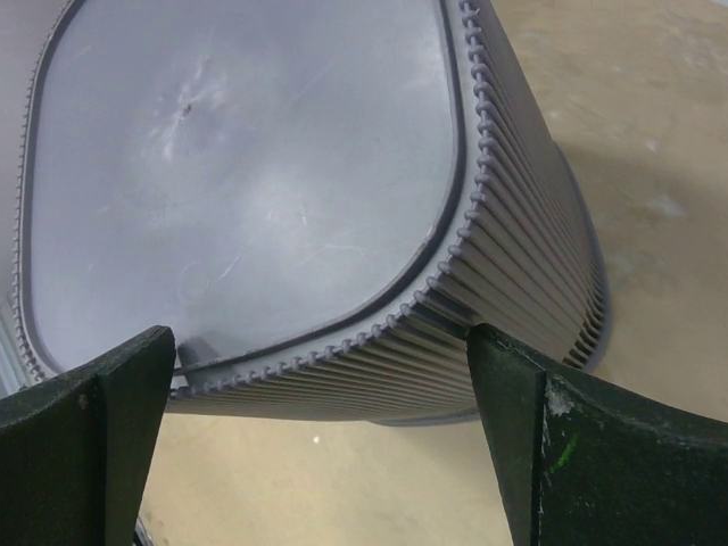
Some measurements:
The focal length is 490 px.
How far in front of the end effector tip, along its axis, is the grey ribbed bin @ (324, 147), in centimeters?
about 3.7 centimeters
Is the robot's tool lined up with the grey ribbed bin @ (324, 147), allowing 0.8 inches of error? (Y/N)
N
